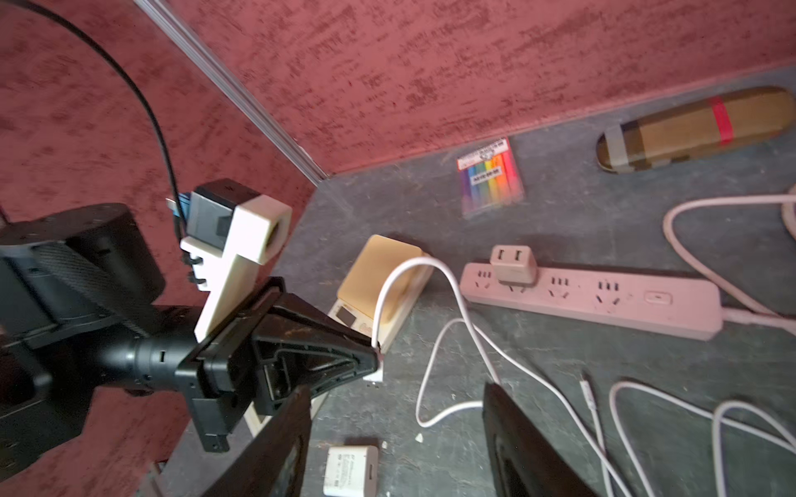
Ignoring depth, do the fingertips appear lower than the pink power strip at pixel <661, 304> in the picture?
Yes.
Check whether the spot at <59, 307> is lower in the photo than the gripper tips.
No.
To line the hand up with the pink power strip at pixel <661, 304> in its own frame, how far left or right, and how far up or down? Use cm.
The gripper should go 24.0 cm to the right and 7.0 cm down.
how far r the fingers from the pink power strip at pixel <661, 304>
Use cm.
28.7 cm, roughly.
